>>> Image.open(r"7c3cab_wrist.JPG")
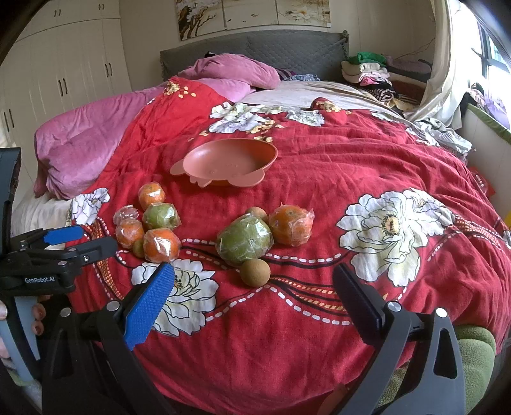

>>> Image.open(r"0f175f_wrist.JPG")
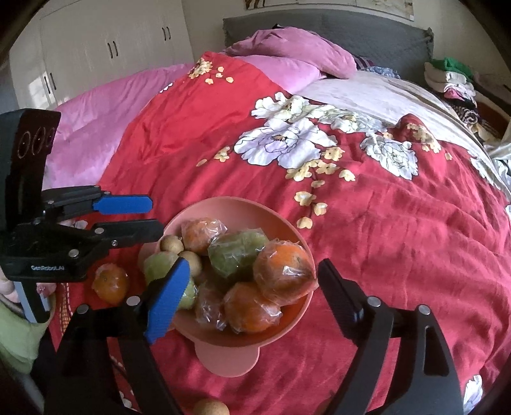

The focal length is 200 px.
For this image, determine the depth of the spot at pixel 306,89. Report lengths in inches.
22.3 inches

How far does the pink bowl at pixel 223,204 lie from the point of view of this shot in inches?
8.0 inches

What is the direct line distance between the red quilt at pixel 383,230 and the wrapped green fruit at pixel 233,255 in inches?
5.7 inches

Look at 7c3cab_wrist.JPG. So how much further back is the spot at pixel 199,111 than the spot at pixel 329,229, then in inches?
13.2 inches

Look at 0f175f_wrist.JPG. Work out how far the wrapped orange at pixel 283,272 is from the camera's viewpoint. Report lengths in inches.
4.5 inches

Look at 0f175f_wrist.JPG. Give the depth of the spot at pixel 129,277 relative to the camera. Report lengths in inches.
6.7 inches

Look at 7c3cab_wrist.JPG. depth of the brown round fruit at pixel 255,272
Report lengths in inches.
6.2 inches

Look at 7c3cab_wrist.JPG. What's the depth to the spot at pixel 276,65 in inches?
63.1 inches

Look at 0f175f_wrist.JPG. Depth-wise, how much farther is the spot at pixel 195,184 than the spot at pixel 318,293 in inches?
3.8 inches

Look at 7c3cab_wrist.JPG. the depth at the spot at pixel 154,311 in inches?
3.2 inches

